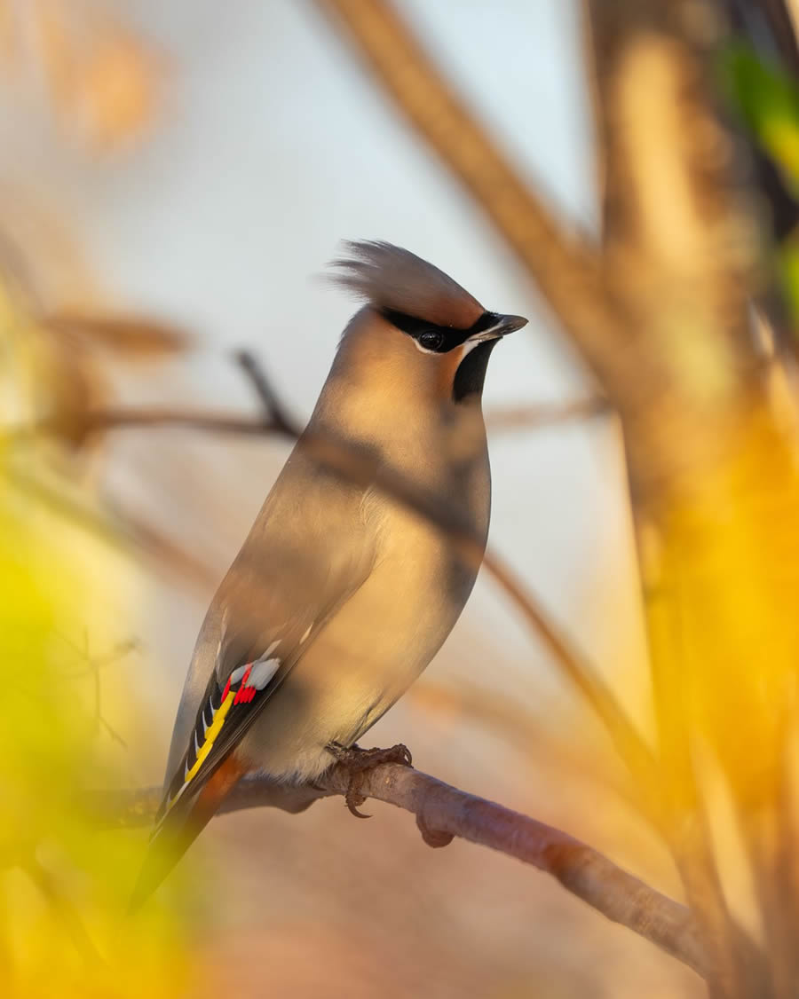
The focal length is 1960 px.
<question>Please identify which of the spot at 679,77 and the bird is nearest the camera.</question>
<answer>The spot at 679,77</answer>
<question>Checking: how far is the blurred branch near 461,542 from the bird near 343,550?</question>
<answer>10.0cm</answer>
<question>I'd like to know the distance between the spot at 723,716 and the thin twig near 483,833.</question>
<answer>6.6cm</answer>
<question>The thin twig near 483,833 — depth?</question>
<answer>43.3cm</answer>
